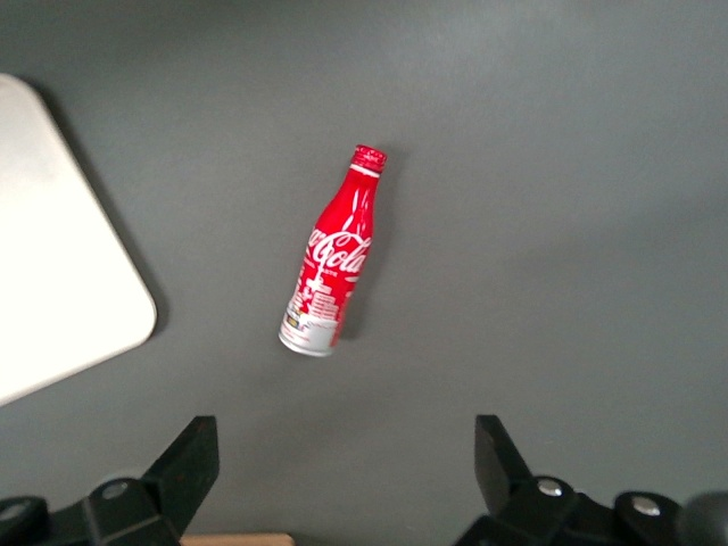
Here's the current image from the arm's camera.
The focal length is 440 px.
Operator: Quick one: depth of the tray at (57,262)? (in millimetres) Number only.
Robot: 420
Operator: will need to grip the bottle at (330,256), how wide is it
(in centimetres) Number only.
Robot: 5
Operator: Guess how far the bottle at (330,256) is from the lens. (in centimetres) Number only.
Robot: 36
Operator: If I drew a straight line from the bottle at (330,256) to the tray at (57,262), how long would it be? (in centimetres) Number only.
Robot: 28
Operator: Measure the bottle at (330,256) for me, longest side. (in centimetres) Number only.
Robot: 19
